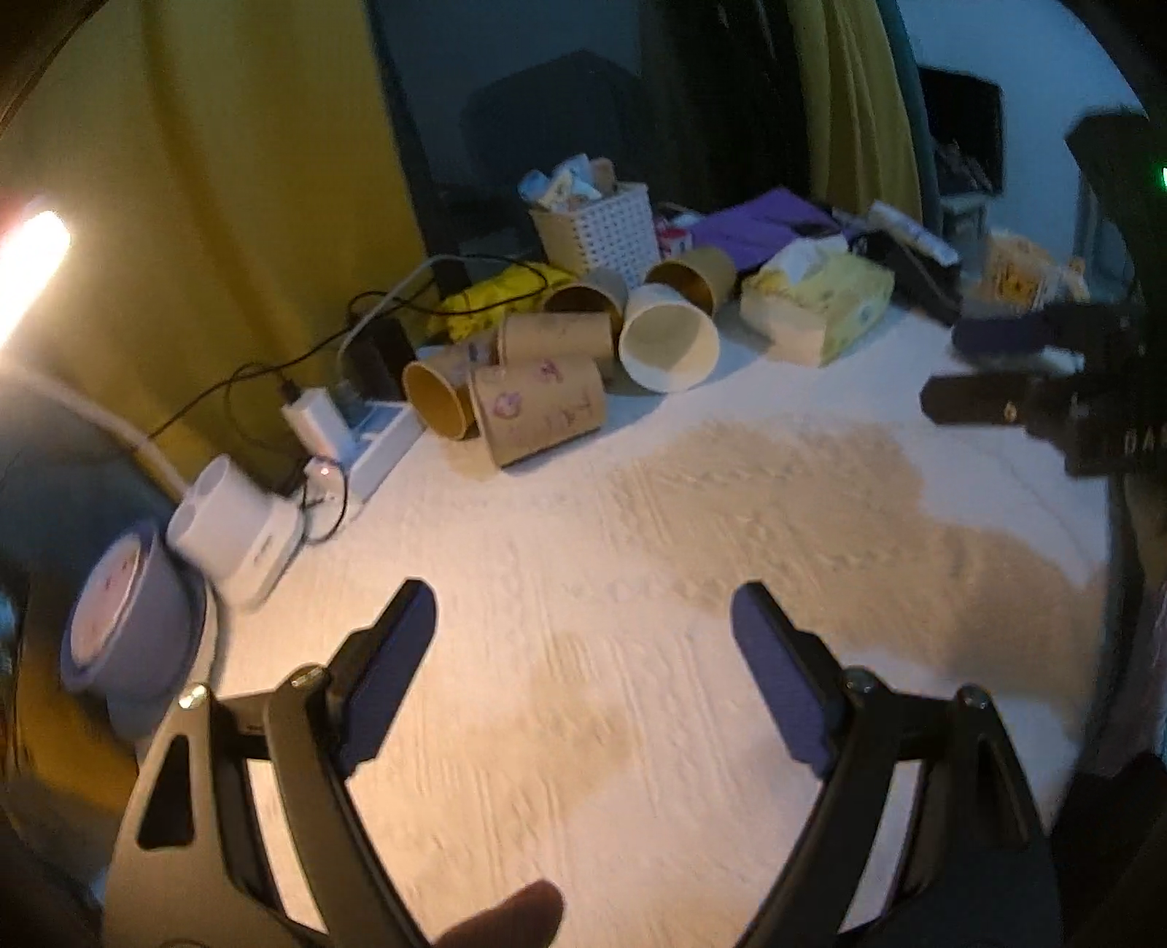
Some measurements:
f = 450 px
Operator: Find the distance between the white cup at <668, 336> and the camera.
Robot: Approximately 32.0 cm.
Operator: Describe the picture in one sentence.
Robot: An open black gripper faces a lit white table with several paper cups lying on their sides, a tissue pack, a white basket and a power strip near yellow curtains.
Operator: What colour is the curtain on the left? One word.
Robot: Yellow
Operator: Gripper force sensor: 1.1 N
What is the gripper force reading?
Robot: The gripper force reading is 1.1 N.
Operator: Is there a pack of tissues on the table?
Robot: Yes, there is a pack of tissues on the table.
